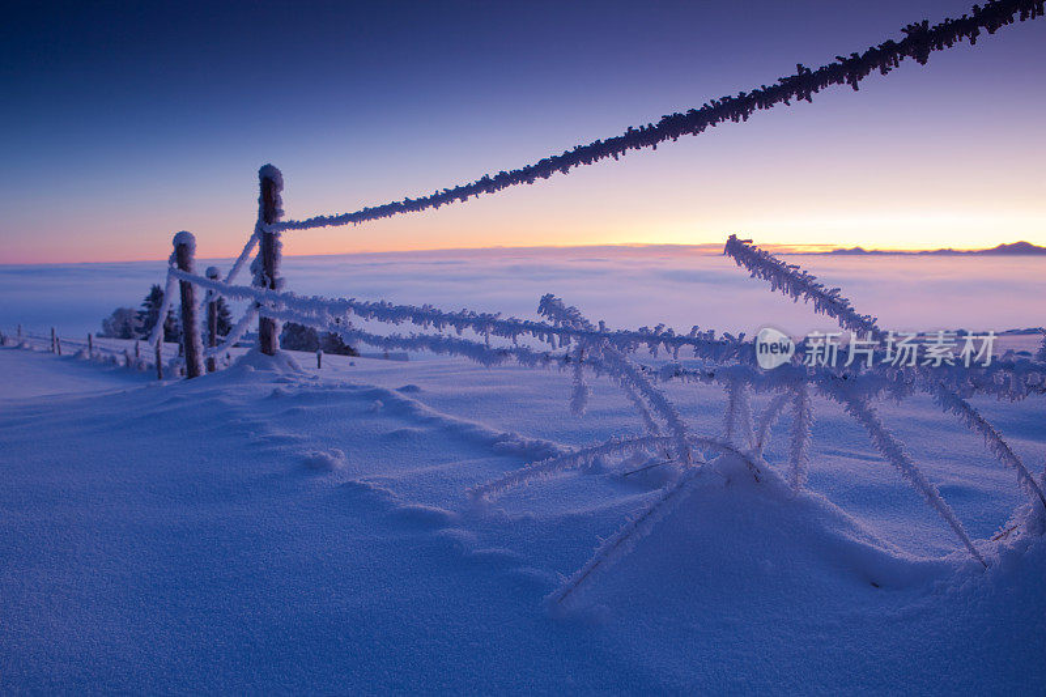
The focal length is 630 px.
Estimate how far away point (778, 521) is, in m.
1.476
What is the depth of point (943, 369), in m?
1.213
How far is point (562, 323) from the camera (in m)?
1.747
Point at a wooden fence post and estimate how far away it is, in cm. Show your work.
Position in the image: (268, 251)
Edges: (267, 355), (269, 165)
Size in pixels = √((269 - 267)² + (355 - 165)²) = 190 px
Physical size ≈ 120.0 cm
Depth = focal length × physical size / size in pixels = 630 × 120.0 / 190 = 397.9 cm
